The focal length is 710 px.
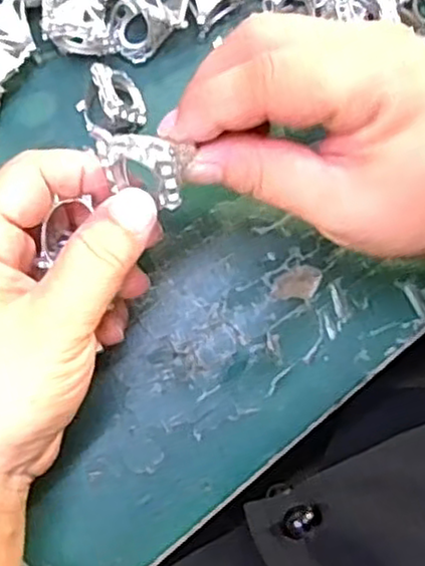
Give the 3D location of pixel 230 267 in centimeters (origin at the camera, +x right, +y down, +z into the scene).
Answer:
(0.8, -0.7, 30.6)

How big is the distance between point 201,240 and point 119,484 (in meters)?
0.107

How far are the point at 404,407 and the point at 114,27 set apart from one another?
215 millimetres

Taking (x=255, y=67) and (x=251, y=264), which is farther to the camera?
(x=251, y=264)

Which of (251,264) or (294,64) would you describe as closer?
(294,64)

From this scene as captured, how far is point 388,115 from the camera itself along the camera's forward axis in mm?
213

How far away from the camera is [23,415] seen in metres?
0.213

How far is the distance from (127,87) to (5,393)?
0.515ft

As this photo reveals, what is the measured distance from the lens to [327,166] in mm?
231

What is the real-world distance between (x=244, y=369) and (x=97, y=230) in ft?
0.342

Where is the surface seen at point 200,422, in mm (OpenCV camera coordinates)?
(-5, 57, 294)

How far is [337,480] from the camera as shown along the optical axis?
23.0 centimetres

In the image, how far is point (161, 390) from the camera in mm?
295

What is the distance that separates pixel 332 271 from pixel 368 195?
0.281 ft

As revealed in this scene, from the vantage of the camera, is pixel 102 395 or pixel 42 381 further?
pixel 102 395

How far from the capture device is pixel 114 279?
0.731 ft

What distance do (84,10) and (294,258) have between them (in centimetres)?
13.7

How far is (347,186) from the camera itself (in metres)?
0.226

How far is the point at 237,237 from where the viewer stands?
0.308 m

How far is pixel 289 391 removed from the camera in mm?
298

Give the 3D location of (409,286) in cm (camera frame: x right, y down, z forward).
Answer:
(8.3, 0.1, 30.9)
